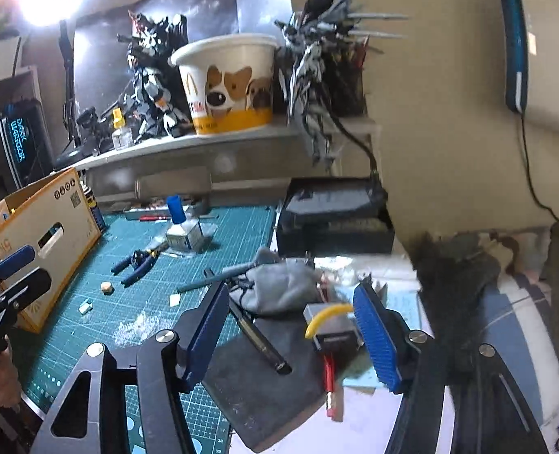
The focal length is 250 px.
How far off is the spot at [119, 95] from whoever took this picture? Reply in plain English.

0.457 meters from the camera.

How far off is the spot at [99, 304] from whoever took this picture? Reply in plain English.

0.268 meters from the camera.

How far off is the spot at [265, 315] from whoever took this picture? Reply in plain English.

0.235 meters from the camera.

